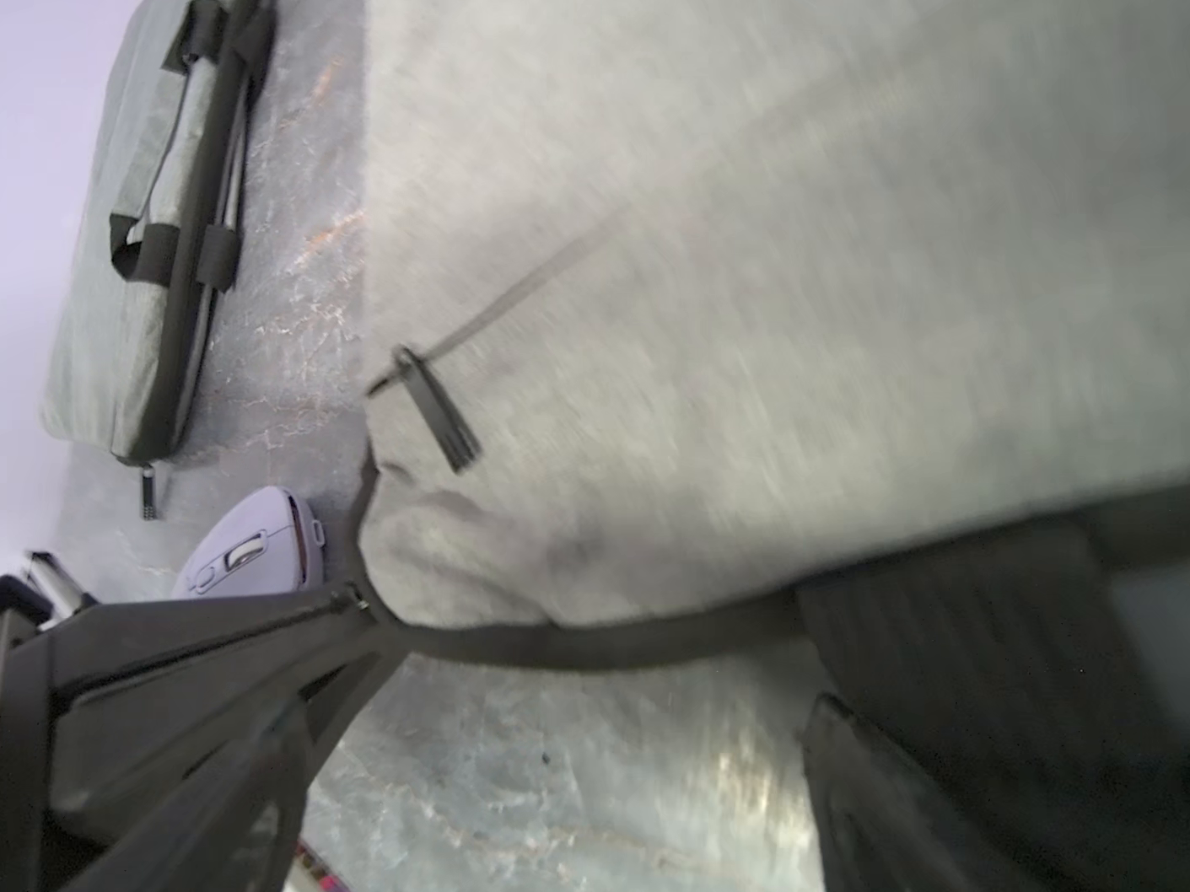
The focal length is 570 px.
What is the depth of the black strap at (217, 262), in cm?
34.6
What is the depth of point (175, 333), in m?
0.36
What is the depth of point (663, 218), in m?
0.11
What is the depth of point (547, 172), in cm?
13.5
